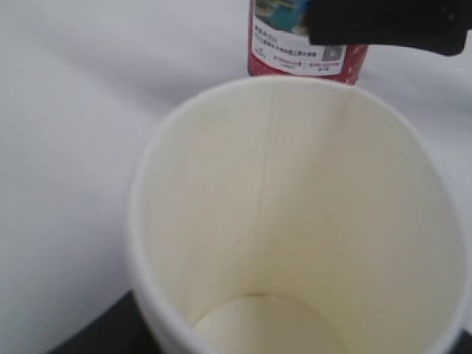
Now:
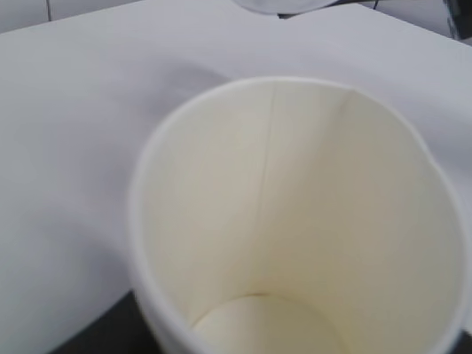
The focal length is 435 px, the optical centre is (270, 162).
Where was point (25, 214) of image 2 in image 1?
[47, 116]
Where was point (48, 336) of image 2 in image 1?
[64, 208]
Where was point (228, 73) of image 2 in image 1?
[245, 30]
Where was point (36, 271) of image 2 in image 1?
[56, 159]
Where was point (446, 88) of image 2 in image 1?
[459, 64]
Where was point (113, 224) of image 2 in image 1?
[129, 132]
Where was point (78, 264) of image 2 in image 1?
[95, 159]
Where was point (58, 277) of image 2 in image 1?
[75, 166]
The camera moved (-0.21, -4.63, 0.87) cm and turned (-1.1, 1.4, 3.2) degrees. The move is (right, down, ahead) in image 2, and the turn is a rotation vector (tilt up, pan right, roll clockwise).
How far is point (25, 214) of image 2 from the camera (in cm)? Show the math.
Same point in image 1: (47, 116)
Lens distortion: small
With the camera's turn undone = (47, 116) rotated by (1.1, -1.4, -3.2) degrees = (30, 120)
Disparity in y = 120 - 214 = -94 px
Pixels from centre = 120 - 162 = -42 px
Depth = (focal length × move down - pixels from centre × move ahead) / disparity = (435 × (-4.63) - (-42) × 0.87) / (-94) = (-2014.05 - (-36.54)) / (-94) = -1977.51 / (-94) = 21.0 cm
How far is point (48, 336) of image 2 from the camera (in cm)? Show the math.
Same point in image 1: (64, 208)
Lens distortion: small
With the camera's turn undone = (64, 208) rotated by (1.1, -1.4, -3.2) degrees = (54, 212)
Disparity in y = 212 - 336 = -124 px
Pixels from centre = 212 - 162 = 50 px
Depth = (focal length × move down - pixels from centre × move ahead) / disparity = (435 × (-4.63) - 50 × 0.87) / (-124) = (-2014.05 - 43.5) / (-124) = -2057.55 / (-124) = 16.6 cm
